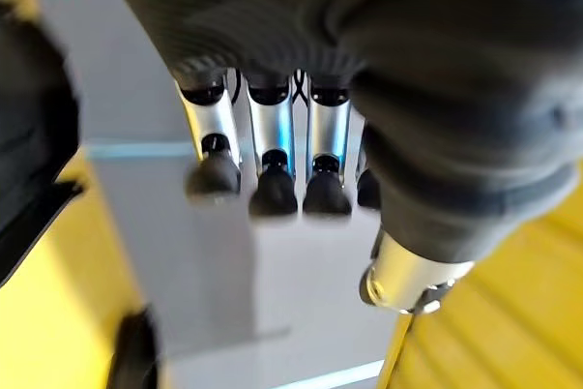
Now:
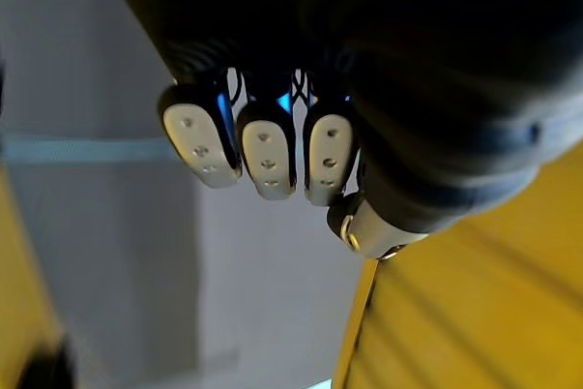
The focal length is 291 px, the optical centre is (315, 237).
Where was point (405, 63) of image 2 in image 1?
on the gripper
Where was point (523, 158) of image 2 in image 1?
on the gripper
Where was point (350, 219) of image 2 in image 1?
on the gripper
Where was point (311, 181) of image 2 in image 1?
on the gripper
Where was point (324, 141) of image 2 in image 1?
moved
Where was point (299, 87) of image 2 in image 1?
on the gripper
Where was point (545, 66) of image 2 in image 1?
on the gripper
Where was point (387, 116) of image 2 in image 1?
on the gripper
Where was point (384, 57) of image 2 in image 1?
on the gripper
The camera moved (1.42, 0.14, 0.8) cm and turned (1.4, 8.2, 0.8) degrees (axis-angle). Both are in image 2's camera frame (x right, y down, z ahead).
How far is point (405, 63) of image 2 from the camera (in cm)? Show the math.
In image 1: it moves with the camera, so can't triangulate
Depth ~ 5.4 cm
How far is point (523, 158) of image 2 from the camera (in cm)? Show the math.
In image 1: it moves with the camera, so can't triangulate
Depth ~ 5.7 cm
